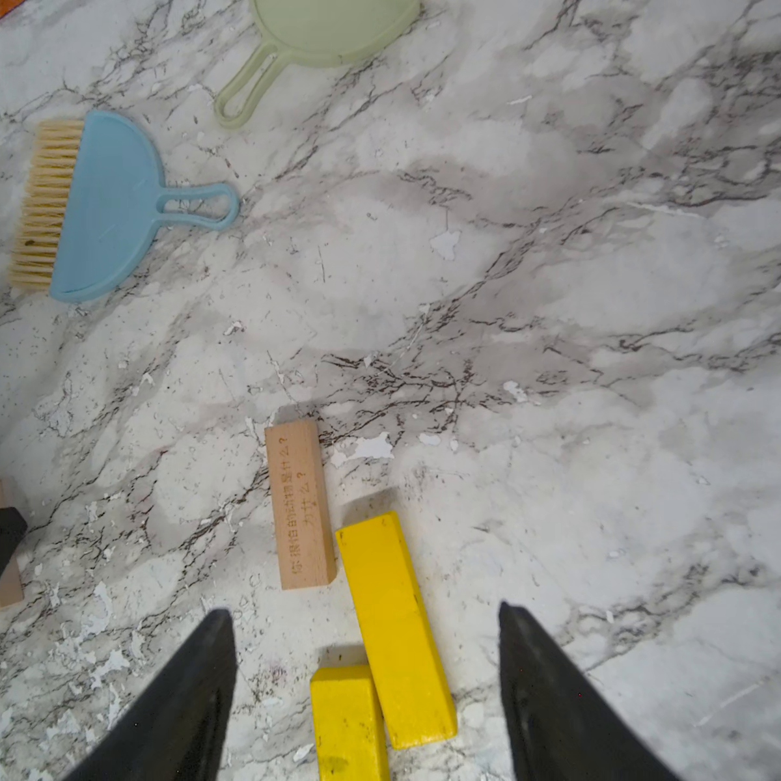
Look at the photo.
What's the tan block at (301, 502)'s width?
A: 14 mm
B: 28 mm
-> B
How far is the blue brush at (97, 202) located from the green brush at (321, 32)?
A: 78 mm
B: 171 mm
-> B
